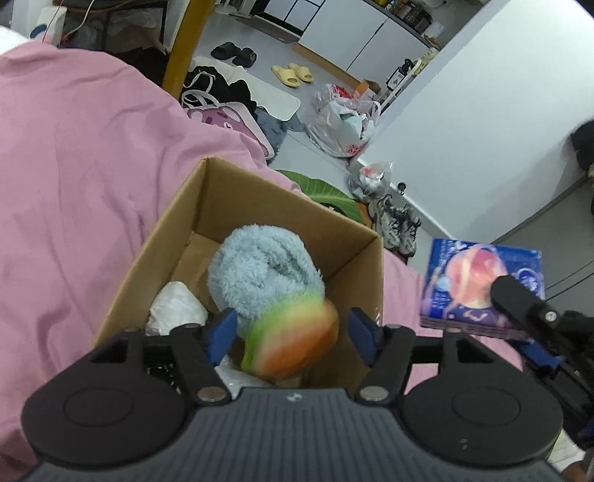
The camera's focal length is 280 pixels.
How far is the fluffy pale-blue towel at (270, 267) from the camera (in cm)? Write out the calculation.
True size ≈ 7.4 cm
Edge pixels: (212, 298), (305, 249)
Apparent size = √((305 - 212)² + (298 - 249)²) = 105 px
Distance from the camera = focal length · true size / apparent size = 280 · 7.4 / 105 = 19.7 cm
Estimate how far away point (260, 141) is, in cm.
95.0
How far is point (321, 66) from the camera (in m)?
1.90
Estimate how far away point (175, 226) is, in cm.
17.8
